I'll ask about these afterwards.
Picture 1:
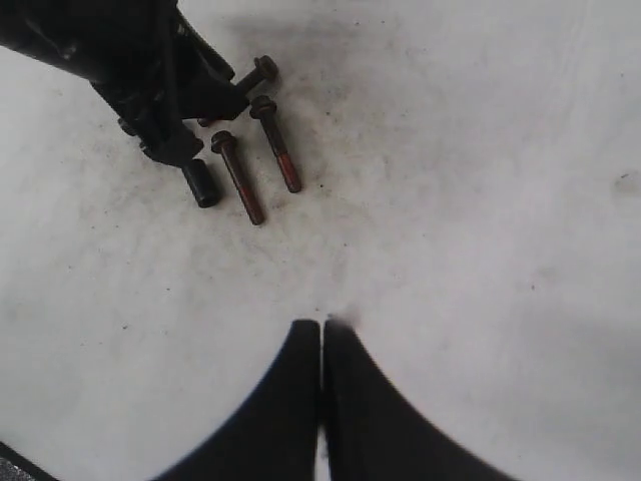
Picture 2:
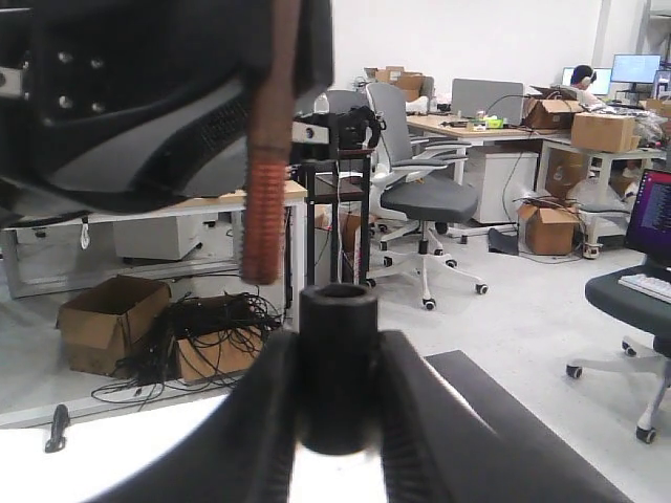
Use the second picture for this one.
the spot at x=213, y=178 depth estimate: 5.9 inches
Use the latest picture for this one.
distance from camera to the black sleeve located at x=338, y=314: 4.0 inches
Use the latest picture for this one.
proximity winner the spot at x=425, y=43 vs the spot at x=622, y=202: The spot at x=622, y=202
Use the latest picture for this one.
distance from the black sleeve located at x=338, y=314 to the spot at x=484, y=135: 138.4 inches
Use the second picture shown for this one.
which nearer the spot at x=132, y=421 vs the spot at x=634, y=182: The spot at x=132, y=421
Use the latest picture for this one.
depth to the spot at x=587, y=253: 128.9 inches
